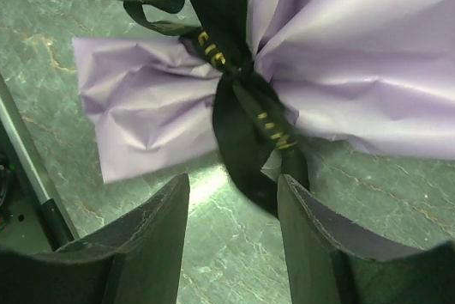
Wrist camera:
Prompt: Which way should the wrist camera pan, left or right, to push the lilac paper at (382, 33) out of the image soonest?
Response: left

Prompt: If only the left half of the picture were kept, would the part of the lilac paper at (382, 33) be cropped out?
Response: yes

